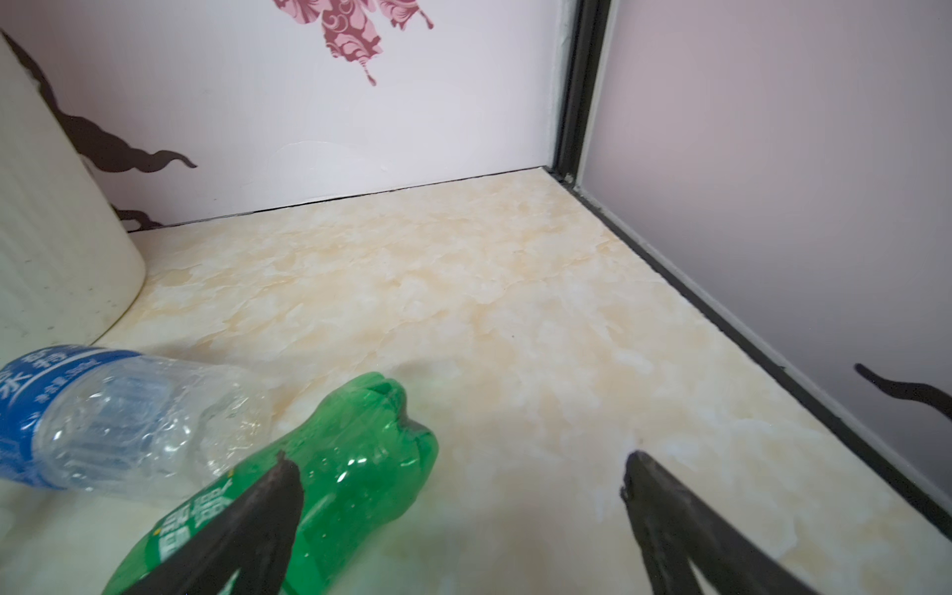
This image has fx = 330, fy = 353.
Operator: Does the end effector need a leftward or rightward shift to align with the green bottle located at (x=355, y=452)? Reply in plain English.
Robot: It's left for the green bottle located at (x=355, y=452).
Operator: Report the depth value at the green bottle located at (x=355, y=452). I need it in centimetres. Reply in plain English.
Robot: About 14.3 cm from the camera.
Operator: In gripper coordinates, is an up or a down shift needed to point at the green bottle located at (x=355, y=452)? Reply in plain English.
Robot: Go down.
